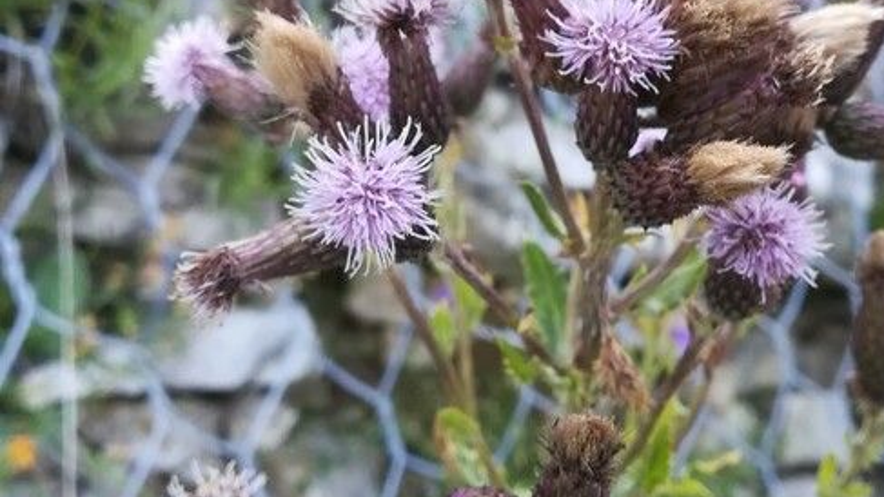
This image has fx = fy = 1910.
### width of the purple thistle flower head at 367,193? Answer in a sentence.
The physical width of the purple thistle flower head at 367,193 comes out to 1.7 centimeters.

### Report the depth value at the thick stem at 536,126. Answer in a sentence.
The camera's distance to the thick stem at 536,126 comes out to 25.3 centimeters.

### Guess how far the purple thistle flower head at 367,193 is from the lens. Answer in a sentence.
The purple thistle flower head at 367,193 lies at roughly 23.2 centimeters from the camera.

